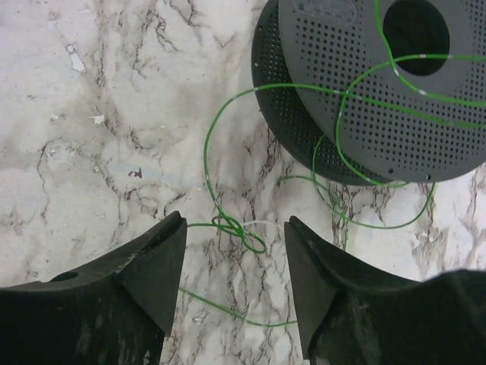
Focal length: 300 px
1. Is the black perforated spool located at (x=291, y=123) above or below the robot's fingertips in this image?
above
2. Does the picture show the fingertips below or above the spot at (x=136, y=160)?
below
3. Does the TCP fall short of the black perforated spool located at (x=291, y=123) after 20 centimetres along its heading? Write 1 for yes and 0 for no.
0
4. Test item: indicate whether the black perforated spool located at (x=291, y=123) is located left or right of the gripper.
right
